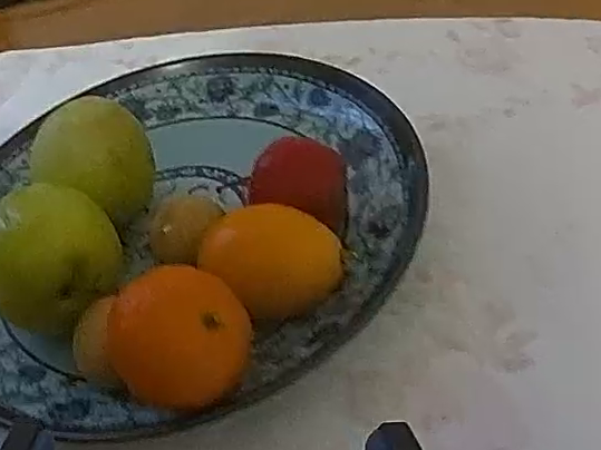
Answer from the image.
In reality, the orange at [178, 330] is 0.03 meters wide.
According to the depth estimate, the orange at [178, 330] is 0.16 meters from the camera.
